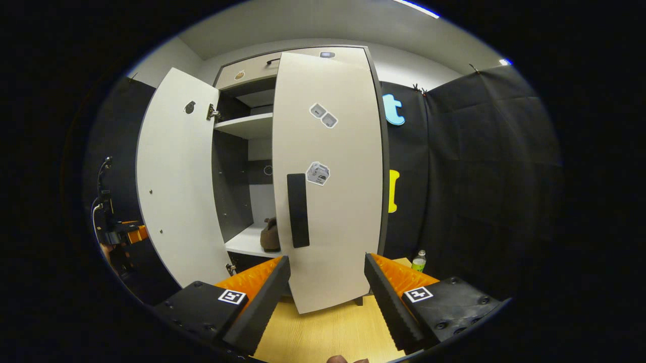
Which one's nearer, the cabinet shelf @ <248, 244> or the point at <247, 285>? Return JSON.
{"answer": "point at <247, 285>"}

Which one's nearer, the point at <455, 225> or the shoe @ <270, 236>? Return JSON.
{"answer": "shoe @ <270, 236>"}

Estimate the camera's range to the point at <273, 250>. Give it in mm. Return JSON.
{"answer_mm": 457}

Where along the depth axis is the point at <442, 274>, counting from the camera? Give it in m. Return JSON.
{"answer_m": 0.755}

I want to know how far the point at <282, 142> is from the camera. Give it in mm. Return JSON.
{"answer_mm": 294}

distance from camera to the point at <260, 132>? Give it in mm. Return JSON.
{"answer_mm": 571}

